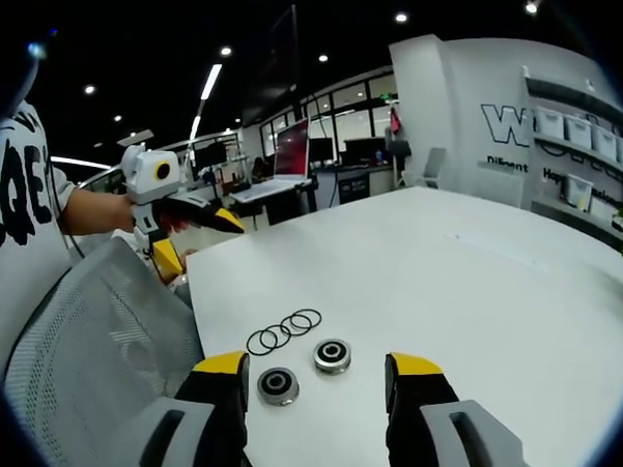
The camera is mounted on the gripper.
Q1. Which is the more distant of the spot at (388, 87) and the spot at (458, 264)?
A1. The spot at (388, 87).

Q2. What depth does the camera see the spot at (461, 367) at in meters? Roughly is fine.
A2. 0.17 m.

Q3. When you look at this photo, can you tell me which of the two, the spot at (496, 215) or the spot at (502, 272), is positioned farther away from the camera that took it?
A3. The spot at (496, 215).

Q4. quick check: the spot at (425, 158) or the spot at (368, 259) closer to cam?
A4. The spot at (368, 259).

